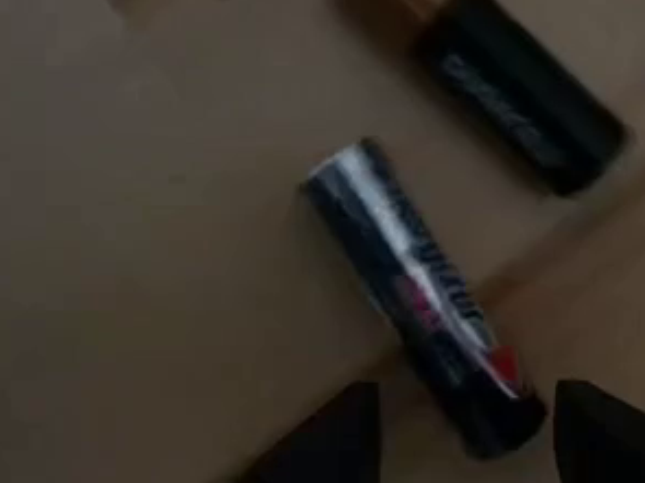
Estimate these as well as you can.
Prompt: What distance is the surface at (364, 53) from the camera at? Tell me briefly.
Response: It's 10.7cm away.

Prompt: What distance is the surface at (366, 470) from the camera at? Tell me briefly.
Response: It's 9.1cm away.

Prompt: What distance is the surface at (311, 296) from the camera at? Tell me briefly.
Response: It's 10.7cm away.

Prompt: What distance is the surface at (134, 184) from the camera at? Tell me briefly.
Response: It's 10.6cm away.

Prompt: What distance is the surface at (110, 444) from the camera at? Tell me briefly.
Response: It's 10.7cm away.

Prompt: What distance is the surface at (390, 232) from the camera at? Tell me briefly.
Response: It's 9.7cm away.

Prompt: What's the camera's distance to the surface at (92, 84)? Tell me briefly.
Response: About 10.6cm.

